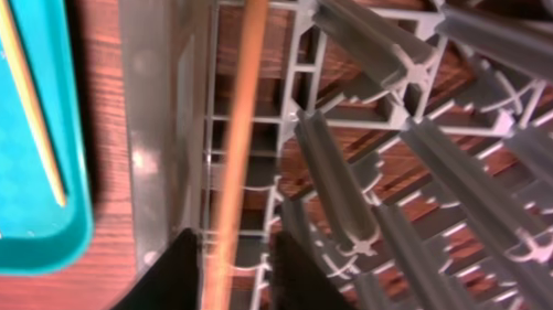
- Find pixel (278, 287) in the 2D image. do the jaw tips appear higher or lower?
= higher
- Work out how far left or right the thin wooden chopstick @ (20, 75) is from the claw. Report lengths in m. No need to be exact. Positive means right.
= -0.10
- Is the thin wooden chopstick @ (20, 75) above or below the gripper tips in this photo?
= above
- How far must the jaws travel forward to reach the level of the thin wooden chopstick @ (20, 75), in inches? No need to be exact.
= 3
